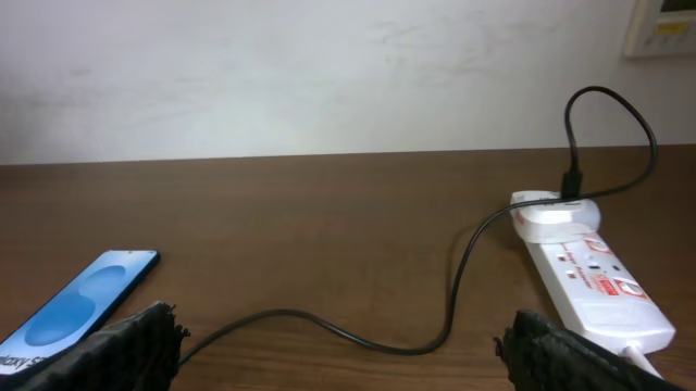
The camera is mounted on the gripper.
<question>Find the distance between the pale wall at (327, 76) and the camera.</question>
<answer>57.4 centimetres.</answer>
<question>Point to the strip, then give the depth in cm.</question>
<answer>(587, 276), 29.4 centimetres</answer>
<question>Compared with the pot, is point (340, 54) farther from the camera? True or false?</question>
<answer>Not in the image.</answer>
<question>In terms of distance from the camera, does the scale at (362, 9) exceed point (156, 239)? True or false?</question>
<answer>Not in the image.</answer>
